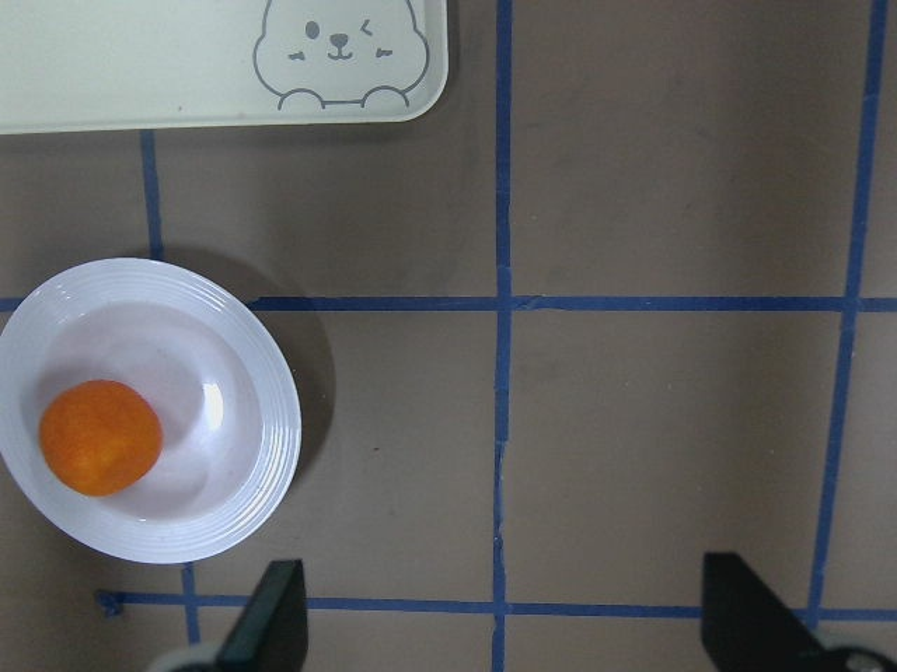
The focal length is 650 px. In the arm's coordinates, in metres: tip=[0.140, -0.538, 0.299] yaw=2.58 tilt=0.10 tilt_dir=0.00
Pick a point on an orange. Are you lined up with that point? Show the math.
Orange: pixel (101, 430)
Spot straight below the gripper: (504, 355)
Offset right in the image: about -0.267 m
Offset up in the image: about -0.039 m
Image right, in the arm's axes = (cos(yaw), sin(yaw)) = (cos(2.58), sin(2.58)) = (-0.846, 0.533)
Image up, in the arm's axes = (-sin(yaw), cos(yaw)) = (-0.533, -0.846)
Move = offset right * image right + offset up * image up = -0.267 * (-0.846, 0.533) + (-0.039) * (-0.533, -0.846) = (0.247, -0.109) m
Goal = tip + move = (0.140, -0.538) + (0.247, -0.109) = (0.387, -0.647) m
Distance to move = sqrt(0.247^2 + (-0.109)^2) = 0.270 m
Lined up (within 0.02 m)? 0.270 >= 0.02, so no
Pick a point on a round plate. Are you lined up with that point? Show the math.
Round plate: pixel (147, 325)
Spot straight below the gripper: (504, 355)
Offset right in the image: about -0.252 m
Offset up in the image: about 0.026 m
Image right, in the arm's axes = (cos(yaw), sin(yaw)) = (cos(2.58), sin(2.58)) = (-0.846, 0.533)
Image up, in the arm's axes = (-sin(yaw), cos(yaw)) = (-0.533, -0.846)
Move = offset right * image right + offset up * image up = -0.252 * (-0.846, 0.533) + 0.026 * (-0.533, -0.846) = (0.199, -0.156) m
Goal = tip + move = (0.140, -0.538) + (0.199, -0.156) = (0.339, -0.694) m
Distance to move = sqrt(0.199^2 + (-0.156)^2) = 0.253 m
Lined up (within 0.02 m)? 0.253 >= 0.02, so no
